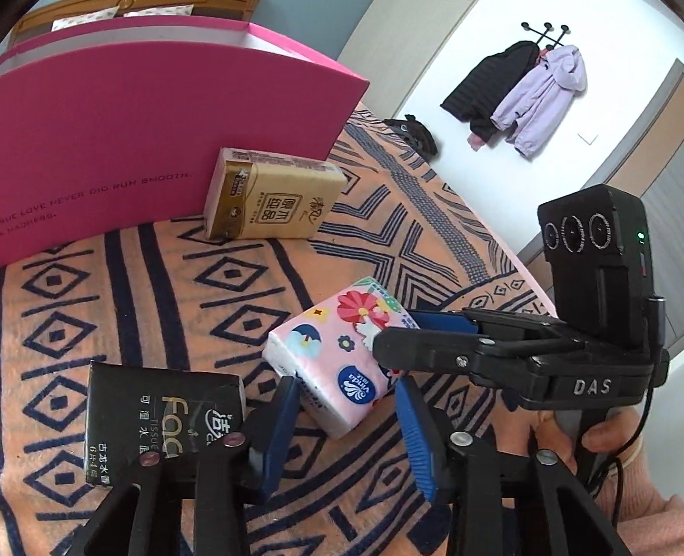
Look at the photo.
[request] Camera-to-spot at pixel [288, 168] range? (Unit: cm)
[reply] 14.8
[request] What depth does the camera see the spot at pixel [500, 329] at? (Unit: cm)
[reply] 16.3
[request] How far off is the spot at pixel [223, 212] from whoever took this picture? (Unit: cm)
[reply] 14.5
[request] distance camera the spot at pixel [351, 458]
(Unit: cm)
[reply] 11.5
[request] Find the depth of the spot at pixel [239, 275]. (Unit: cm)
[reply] 15.5
